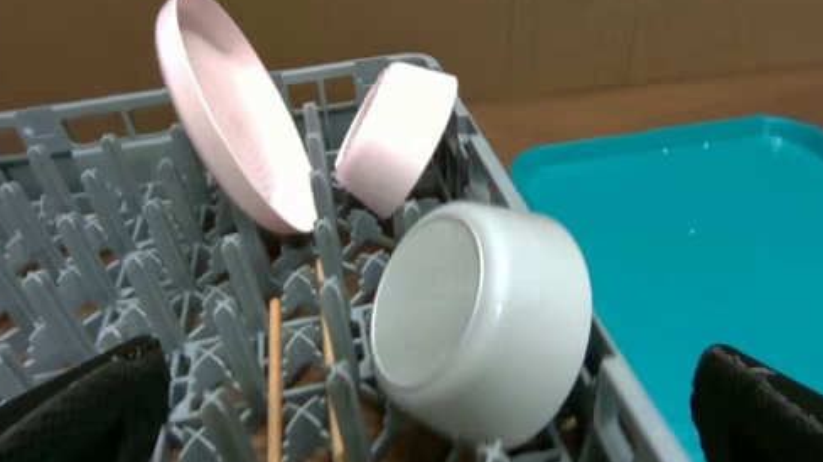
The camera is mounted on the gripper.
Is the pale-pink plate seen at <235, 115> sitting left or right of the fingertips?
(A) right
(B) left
(B)
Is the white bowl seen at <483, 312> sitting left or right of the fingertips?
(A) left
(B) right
(B)
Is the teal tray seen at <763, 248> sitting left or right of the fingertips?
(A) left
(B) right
(B)
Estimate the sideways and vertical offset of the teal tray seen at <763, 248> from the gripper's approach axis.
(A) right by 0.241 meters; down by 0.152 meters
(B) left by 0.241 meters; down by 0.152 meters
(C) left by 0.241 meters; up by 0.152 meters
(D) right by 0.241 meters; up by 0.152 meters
(A)
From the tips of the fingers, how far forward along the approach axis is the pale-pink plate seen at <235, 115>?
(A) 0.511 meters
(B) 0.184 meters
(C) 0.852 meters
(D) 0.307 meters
(D)
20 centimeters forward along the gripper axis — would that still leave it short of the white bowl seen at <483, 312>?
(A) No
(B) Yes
(A)
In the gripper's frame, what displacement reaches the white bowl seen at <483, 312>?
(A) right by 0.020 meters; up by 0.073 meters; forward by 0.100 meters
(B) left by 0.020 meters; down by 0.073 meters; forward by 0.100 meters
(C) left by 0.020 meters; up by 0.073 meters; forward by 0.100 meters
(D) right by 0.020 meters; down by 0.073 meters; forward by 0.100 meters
(D)
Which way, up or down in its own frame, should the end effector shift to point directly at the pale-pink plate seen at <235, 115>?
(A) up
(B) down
(B)
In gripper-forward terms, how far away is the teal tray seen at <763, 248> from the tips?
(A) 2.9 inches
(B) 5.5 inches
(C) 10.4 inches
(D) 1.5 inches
(C)
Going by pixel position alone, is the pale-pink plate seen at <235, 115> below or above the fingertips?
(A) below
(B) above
(B)
